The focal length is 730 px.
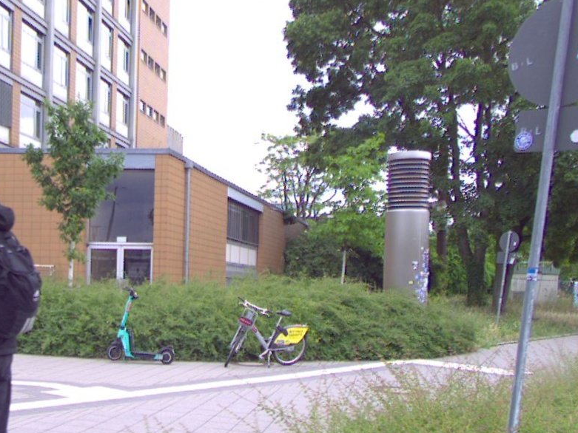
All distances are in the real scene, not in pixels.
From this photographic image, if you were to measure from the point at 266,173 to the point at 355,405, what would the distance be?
63.6m

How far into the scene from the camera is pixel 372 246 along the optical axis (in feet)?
70.5

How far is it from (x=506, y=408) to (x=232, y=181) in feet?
73.3

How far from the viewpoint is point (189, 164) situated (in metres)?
22.4

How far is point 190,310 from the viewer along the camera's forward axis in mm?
13504

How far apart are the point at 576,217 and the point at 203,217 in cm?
1393

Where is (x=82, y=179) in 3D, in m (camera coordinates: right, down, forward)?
(-4.29, -0.78, 15.07)

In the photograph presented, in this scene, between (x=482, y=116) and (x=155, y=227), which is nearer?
(x=155, y=227)

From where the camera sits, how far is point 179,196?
22.0 metres

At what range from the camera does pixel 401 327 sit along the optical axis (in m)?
14.9

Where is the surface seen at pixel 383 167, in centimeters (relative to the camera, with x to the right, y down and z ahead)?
(251, -127, 2184)

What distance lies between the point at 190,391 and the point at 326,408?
1.77m

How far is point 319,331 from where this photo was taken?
45.6 ft

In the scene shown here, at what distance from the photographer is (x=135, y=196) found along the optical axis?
26.4 meters

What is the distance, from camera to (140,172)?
22.3m

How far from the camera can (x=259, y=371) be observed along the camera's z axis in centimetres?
1137

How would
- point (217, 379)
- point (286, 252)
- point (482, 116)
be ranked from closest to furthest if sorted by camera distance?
point (217, 379) < point (286, 252) < point (482, 116)

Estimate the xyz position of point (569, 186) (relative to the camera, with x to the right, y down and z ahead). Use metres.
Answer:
(10.44, -0.96, 31.53)

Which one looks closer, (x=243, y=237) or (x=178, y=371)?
(x=178, y=371)

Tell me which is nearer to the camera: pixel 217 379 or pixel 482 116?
pixel 217 379

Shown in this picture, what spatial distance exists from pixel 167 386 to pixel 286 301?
549 centimetres

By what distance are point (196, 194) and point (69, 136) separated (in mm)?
8533

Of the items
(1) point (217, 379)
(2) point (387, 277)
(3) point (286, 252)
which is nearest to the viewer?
(1) point (217, 379)
